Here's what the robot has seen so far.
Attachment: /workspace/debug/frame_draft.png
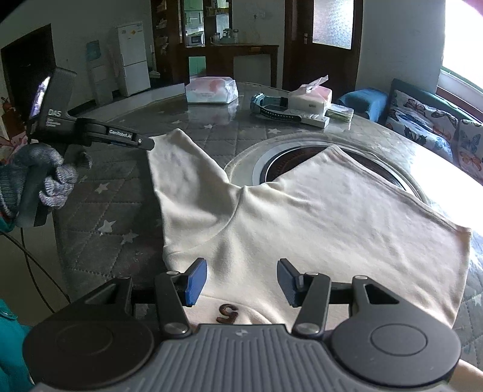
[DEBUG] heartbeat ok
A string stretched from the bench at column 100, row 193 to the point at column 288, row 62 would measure 260.4 cm.
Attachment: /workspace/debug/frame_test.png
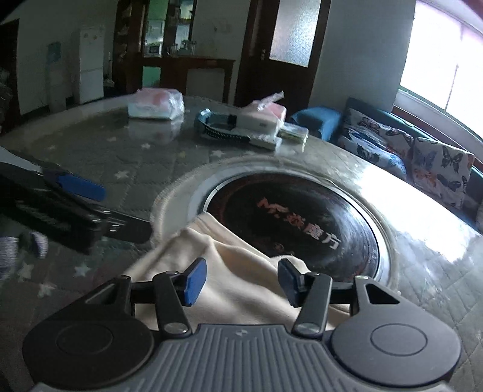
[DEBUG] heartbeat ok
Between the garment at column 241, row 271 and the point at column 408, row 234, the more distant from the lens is the point at column 408, row 234.
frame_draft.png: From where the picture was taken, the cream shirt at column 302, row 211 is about 25.5 cm away.
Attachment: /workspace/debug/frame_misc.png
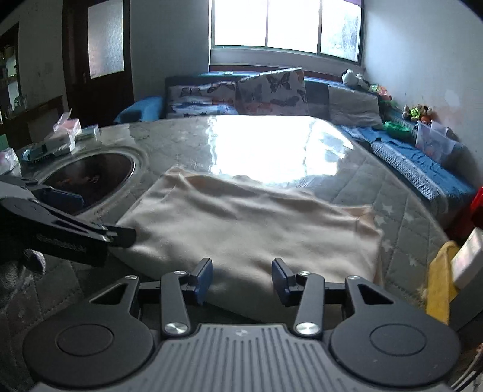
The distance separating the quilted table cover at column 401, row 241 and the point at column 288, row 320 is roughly 18.5 cm.
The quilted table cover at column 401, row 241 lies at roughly 22.5 cm from the camera.
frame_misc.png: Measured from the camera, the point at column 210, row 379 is 3.8 cm away.
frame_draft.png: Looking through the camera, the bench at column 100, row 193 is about 28.4 cm away.
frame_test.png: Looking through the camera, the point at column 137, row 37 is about 287.6 cm away.
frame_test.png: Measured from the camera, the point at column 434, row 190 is 127.9 cm away.
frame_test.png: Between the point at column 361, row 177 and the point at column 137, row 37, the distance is 451.6 cm.
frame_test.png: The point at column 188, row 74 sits 220.9 cm from the camera.
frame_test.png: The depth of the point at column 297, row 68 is 202.0 cm.
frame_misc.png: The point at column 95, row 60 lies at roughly 179.0 cm from the camera.
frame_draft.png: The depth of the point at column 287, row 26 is 182.6 cm.
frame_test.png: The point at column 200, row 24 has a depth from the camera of 206.1 cm.
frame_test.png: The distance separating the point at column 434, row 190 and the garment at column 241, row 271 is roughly 188.1 cm.
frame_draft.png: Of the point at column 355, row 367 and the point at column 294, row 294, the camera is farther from the point at column 294, row 294.
